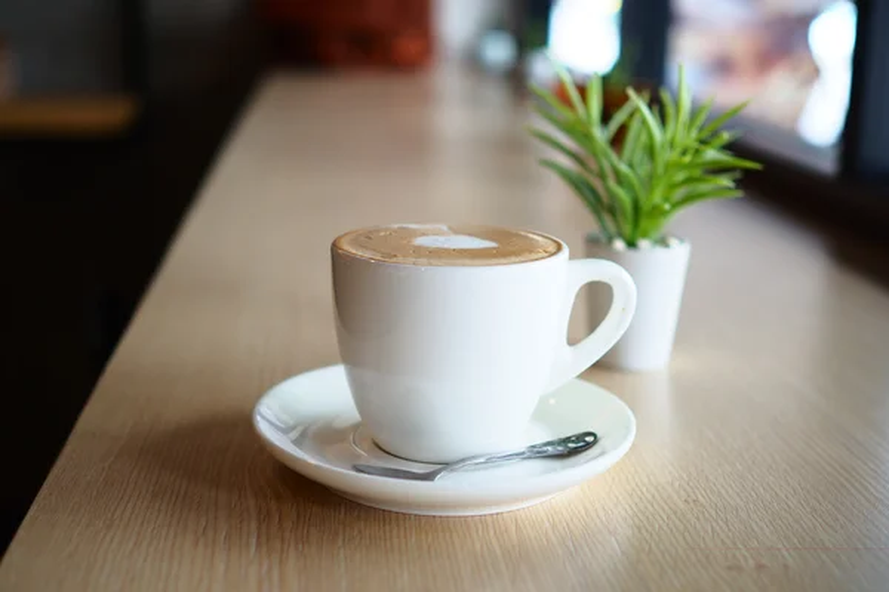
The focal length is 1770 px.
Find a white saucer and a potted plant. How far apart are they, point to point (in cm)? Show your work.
White saucer: at (343, 443), depth ≈ 72.9 cm
Potted plant: at (640, 193), depth ≈ 87.6 cm
Gap across the image ≈ 17.8 cm
Depth gap = 87.6 − 72.9 = 14.7 cm
Total distance = √(gap across the image² + depth gap²) = √(17.8² + 14.7²) = 23.1 cm
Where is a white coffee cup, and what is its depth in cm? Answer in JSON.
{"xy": [465, 345], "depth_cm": 67.9}
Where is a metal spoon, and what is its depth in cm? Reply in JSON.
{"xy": [489, 459], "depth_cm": 69.0}
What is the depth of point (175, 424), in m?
0.784
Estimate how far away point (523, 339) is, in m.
0.689
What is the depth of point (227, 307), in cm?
99.8
